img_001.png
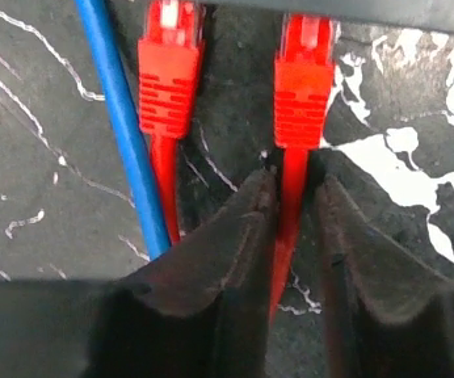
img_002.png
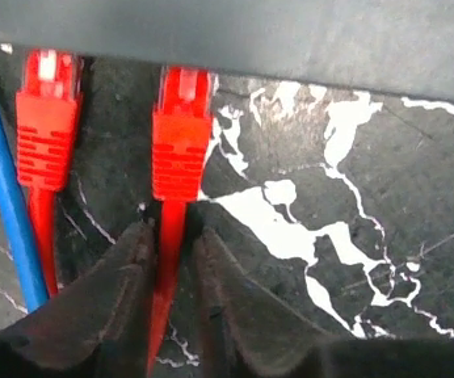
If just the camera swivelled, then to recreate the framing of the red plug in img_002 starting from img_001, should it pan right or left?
right
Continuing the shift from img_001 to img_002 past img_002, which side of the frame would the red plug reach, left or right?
left
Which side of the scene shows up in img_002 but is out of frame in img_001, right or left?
right
